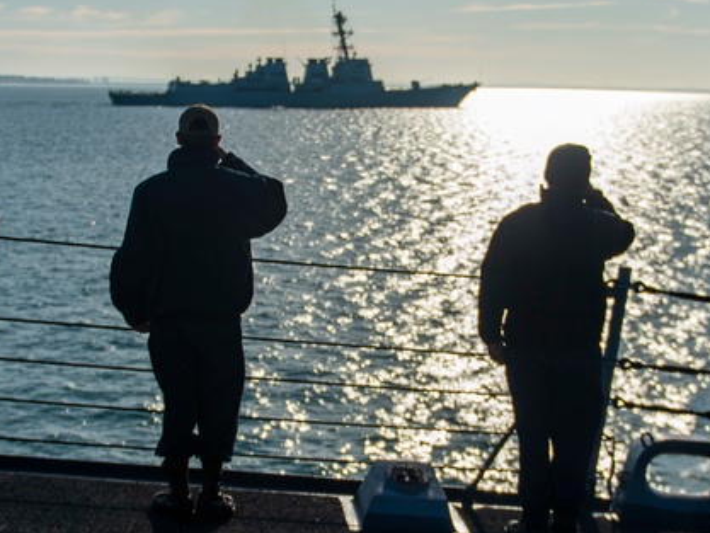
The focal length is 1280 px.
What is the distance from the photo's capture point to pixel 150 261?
5844 mm

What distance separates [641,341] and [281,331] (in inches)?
359

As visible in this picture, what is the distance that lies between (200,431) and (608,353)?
204 centimetres

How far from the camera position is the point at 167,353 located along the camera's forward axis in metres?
5.90

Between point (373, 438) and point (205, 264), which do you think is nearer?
point (205, 264)

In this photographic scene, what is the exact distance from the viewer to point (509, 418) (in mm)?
23697

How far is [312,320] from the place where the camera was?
31199mm

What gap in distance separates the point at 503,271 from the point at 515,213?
277 millimetres

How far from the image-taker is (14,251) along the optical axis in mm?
39496

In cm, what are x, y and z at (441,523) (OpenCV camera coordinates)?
(39, 118, 599)

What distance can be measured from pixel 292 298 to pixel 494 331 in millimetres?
27878

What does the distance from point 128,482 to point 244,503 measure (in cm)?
64

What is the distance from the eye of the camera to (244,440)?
804 inches

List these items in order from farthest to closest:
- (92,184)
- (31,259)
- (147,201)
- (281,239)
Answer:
1. (92,184)
2. (281,239)
3. (31,259)
4. (147,201)

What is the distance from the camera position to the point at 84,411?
22.1m

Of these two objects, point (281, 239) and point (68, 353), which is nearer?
point (68, 353)

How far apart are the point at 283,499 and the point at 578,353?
159cm

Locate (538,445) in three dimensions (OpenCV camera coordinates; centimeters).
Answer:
(82, 81, 599)

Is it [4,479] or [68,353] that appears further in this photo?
[68,353]

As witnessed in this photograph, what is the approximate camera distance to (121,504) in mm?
6051

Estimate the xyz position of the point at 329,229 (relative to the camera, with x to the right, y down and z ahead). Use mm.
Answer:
(-1121, -1586, 55107)

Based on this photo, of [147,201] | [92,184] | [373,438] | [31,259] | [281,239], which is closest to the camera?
[147,201]

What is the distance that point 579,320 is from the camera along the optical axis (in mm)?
5968
